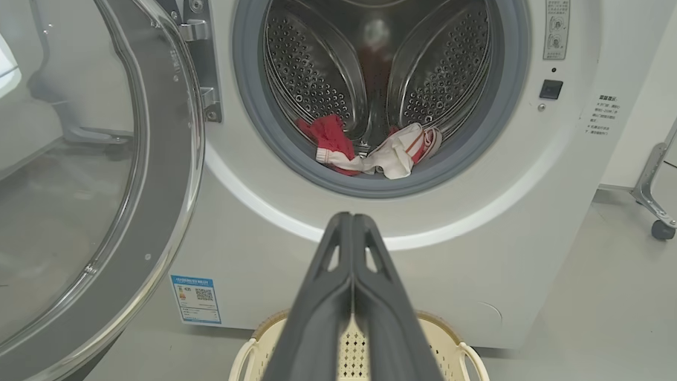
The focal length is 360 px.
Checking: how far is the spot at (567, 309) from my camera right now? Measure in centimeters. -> Around 69 cm
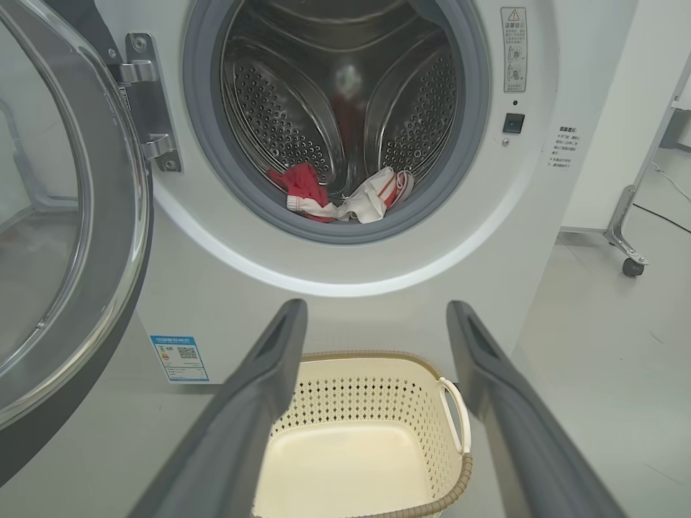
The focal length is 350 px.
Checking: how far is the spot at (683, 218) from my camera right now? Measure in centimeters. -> Around 129 cm
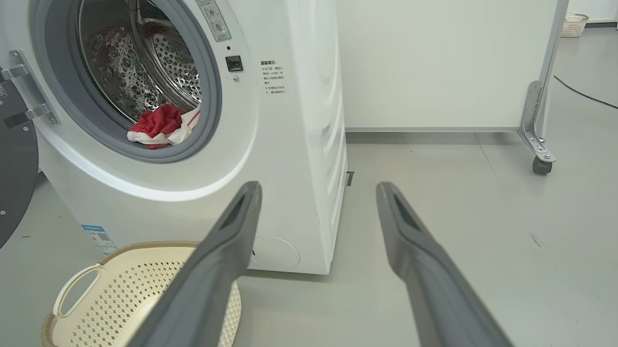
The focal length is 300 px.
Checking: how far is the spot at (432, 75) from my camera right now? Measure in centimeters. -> Around 92 cm
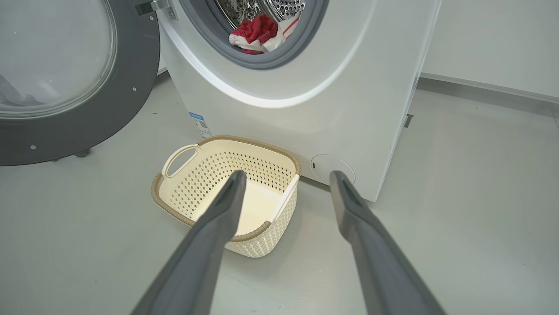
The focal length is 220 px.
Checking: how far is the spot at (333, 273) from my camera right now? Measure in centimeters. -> Around 41 cm
